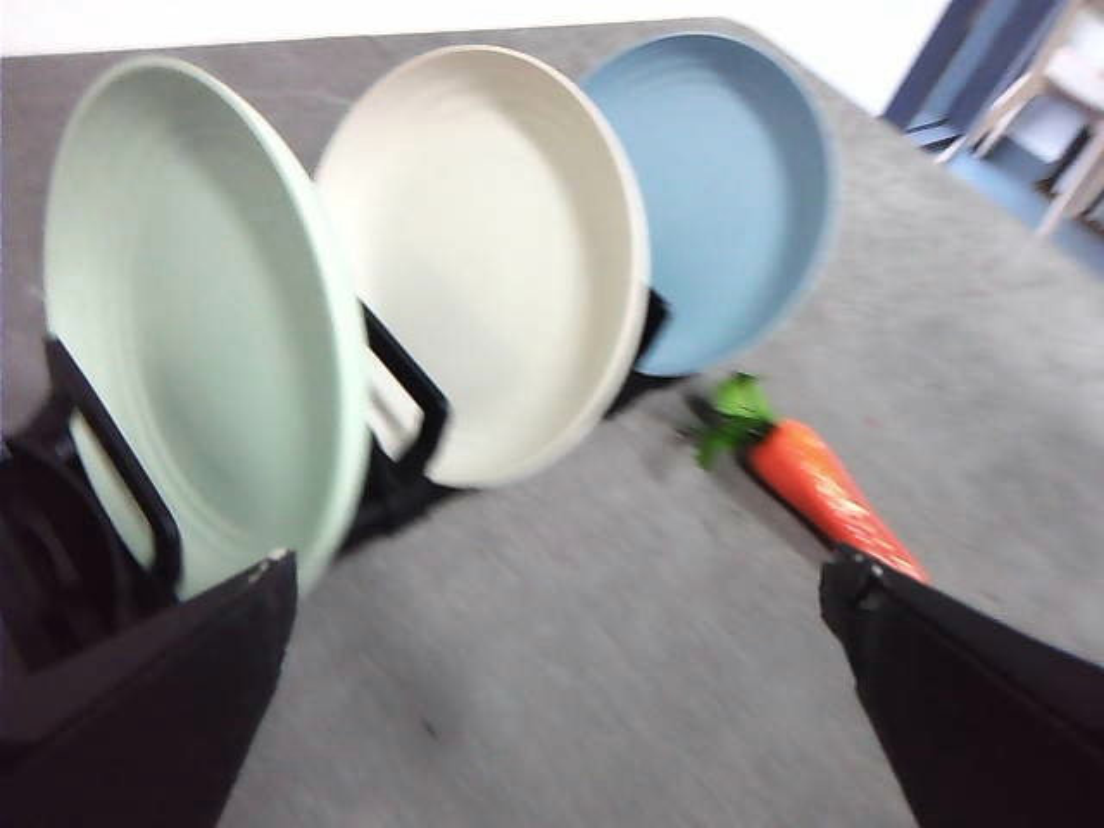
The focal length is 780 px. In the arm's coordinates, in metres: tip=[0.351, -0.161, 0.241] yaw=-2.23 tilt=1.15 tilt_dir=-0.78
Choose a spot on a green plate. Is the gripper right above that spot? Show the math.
Green plate: pixel (192, 294)
Spot straight below the gripper: below the image
Gap right in the image ≈ -0.125 m
Gap up in the image ≈ 0.184 m
Image right, in the arm's axes = (cos(yaw), sin(yaw)) = (cos(-2.23), sin(-2.23)) = (-0.612, -0.790)
Image up, in the arm's axes = (-sin(yaw), cos(yaw)) = (0.790, -0.612)
Move = gap right × image right + gap up × image up = -0.125 × (-0.612, -0.790) + 0.184 × (0.790, -0.612) = (0.222, -0.014) m
New position = tip + move = (0.351, -0.161) + (0.222, -0.014) = (0.573, -0.175) m
Length of the move = √(0.222² + (-0.014)²) = 0.222 m
Lined up (within 0.02 m)? 0.222 ≥ 0.02, so no
